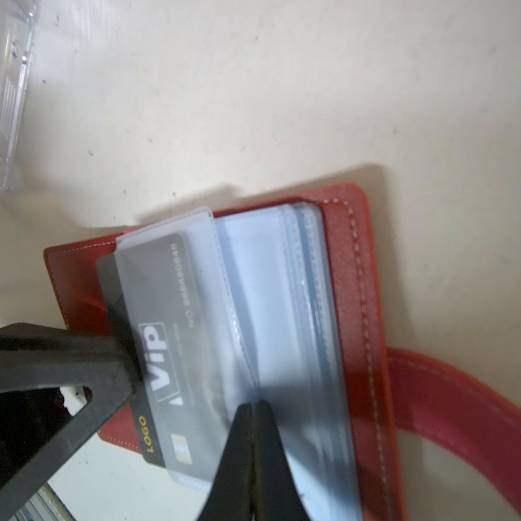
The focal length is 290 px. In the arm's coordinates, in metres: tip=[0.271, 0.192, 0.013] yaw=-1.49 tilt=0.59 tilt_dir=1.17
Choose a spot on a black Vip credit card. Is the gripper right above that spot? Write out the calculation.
Black Vip credit card: pixel (159, 315)
Where the gripper would land: (260, 408)
Gap right in the picture ≈ -0.039 m
Gap up in the picture ≈ 0.026 m
Picture right, in the arm's axes = (cos(yaw), sin(yaw)) = (cos(-1.49), sin(-1.49)) = (0.081, -0.997)
Picture up, in the arm's axes = (-sin(yaw), cos(yaw)) = (0.997, 0.081)
Move = gap right * picture right + gap up * picture up = -0.039 * (0.081, -0.997) + 0.026 * (0.997, 0.081) = (0.023, 0.041) m
New position = tip + move = (0.271, 0.192) + (0.023, 0.041) = (0.294, 0.233) m
Distance to move = sqrt(0.023^2 + 0.041^2) = 0.047 m
Lined up (within 0.02 m)? 0.047 >= 0.02, so no
